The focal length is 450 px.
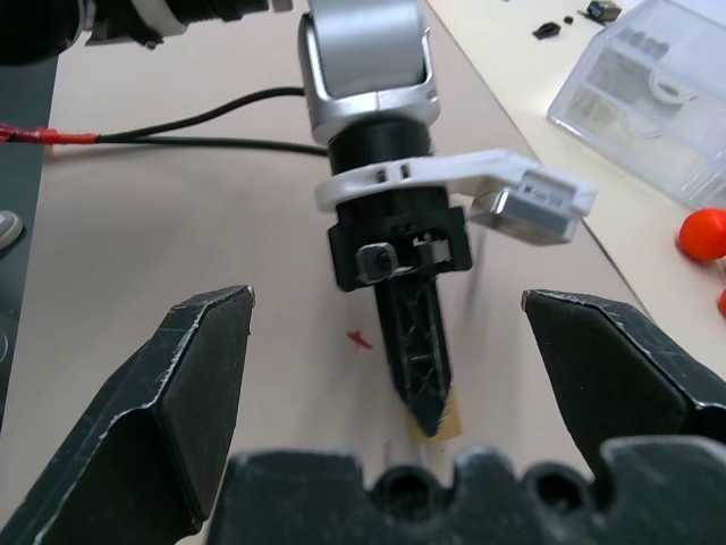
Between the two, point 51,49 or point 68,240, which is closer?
point 51,49

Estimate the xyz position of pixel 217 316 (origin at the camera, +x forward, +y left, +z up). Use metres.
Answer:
(0.079, 0.025, -0.008)

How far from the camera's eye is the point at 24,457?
0.184 metres

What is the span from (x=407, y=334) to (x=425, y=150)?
8.2 cm

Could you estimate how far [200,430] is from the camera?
2.69 inches

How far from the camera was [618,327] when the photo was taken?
72 millimetres

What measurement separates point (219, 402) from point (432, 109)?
0.533 feet

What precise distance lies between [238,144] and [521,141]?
0.257m

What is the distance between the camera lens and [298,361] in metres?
0.233

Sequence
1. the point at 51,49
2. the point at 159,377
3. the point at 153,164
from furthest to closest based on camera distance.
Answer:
the point at 153,164
the point at 51,49
the point at 159,377

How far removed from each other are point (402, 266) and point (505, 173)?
0.057 metres

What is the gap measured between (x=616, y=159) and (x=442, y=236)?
326 millimetres

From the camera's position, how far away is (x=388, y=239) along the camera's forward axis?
185 mm

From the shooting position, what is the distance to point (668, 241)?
14.46 inches

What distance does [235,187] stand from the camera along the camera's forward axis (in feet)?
0.967

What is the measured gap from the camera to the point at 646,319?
7.3 centimetres

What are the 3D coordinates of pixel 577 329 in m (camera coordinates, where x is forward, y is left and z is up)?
(0.082, -0.041, -0.011)

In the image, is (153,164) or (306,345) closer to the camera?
(306,345)

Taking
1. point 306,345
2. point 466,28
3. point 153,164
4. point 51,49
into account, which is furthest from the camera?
point 466,28

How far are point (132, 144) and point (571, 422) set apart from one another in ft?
1.015

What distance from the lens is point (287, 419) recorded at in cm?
21.5

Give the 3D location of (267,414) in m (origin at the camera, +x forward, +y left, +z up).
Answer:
(0.214, 0.044, -0.069)

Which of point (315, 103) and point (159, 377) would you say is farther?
point (315, 103)
